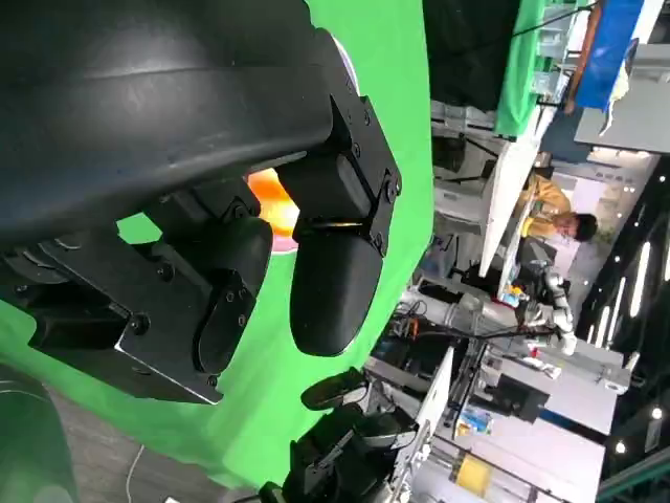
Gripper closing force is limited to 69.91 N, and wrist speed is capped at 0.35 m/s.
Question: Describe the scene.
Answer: Black robotic fingers fill much of the view over a bright green surface, with a glowing orange and pink object partly hidden behind them. Another black robotic hand is near the bottom. The background, which appears turned sideways, shows a cluttered indoor workspace with tables, equipment and someone in a yellow top.

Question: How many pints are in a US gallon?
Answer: 8 pints

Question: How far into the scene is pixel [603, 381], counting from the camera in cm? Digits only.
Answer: 270

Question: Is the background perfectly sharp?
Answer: No, the background looks somewhat soft and lacks fine detail.

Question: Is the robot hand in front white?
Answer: No, the robot hand in front is black.

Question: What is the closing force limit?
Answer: The gripper closing force is limited to 69.91 N.

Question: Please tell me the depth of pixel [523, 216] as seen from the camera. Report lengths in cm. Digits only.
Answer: 256

